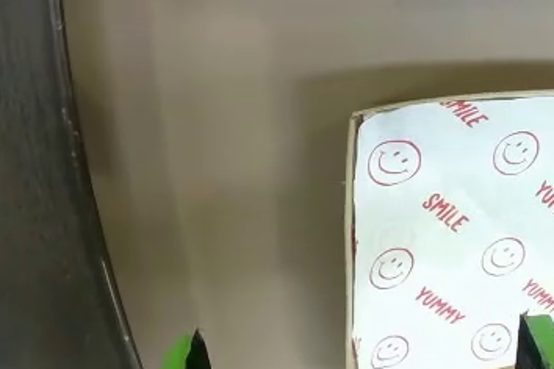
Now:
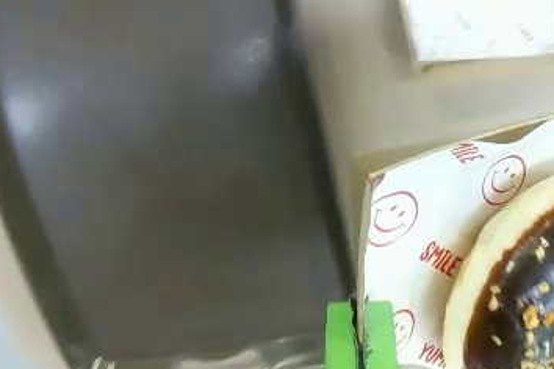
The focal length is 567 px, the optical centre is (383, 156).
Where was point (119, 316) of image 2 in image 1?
out of view
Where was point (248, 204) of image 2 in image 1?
out of view
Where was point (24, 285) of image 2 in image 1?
out of view
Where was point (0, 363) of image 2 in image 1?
out of view
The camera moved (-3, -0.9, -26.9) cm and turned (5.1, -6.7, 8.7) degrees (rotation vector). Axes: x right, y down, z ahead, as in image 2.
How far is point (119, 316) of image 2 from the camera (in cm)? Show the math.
Match in image 1: out of view, so can't triangulate
Depth ≈ 45.4 cm
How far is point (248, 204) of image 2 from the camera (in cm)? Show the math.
Match in image 1: out of view, so can't triangulate
Depth ≈ 43.9 cm
